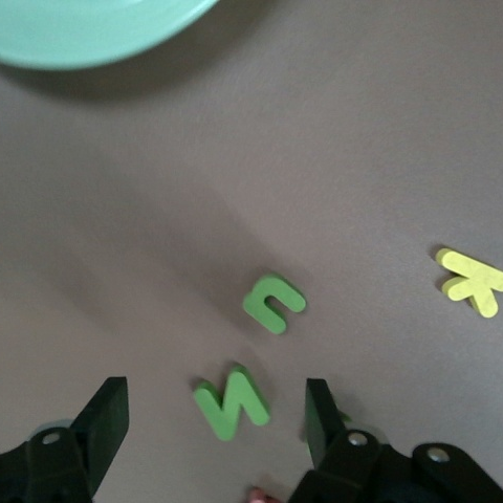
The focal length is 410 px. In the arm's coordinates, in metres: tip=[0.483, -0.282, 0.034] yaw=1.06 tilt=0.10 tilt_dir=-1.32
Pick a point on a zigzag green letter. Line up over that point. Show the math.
Zigzag green letter: pixel (231, 399)
Going straight down, the gripper lands at: (227, 362)
Gap right in the picture ≈ 0.002 m
Gap up in the picture ≈ -0.018 m
Picture right, in the arm's axes = (cos(yaw), sin(yaw)) = (cos(1.06), sin(1.06)) = (0.489, 0.872)
Picture up, in the arm's axes = (-sin(yaw), cos(yaw)) = (-0.872, 0.489)
Move = gap right × picture right + gap up × picture up = 0.002 × (0.489, 0.872) + (-0.018) × (-0.872, 0.489) = (0.017, -0.007) m
Goal = tip + move = (0.483, -0.282) + (0.017, -0.007) = (0.500, -0.289) m
Length of the move = √(0.017² + (-0.007)²) = 0.018 m
Lined up to begin with (within 0.02 m)? 0.018 < 0.02, so yes
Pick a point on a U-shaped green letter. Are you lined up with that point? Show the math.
U-shaped green letter: pixel (265, 286)
Going straight down, the gripper lands at: (227, 362)
Gap right in the picture ≈ 0.020 m
Gap up in the picture ≈ 0.042 m
Picture right, in the arm's axes = (cos(yaw), sin(yaw)) = (cos(1.06), sin(1.06)) = (0.489, 0.872)
Picture up, in the arm's axes = (-sin(yaw), cos(yaw)) = (-0.872, 0.489)
Move = gap right × picture right + gap up × picture up = 0.020 × (0.489, 0.872) + 0.042 × (-0.872, 0.489) = (-0.027, 0.038) m
Goal = tip + move = (0.483, -0.282) + (-0.027, 0.038) = (0.456, -0.244) m
Length of the move = √((-0.027)² + 0.038²) = 0.047 m
Lined up (within 0.02 m)? 0.047 ≥ 0.02, so no
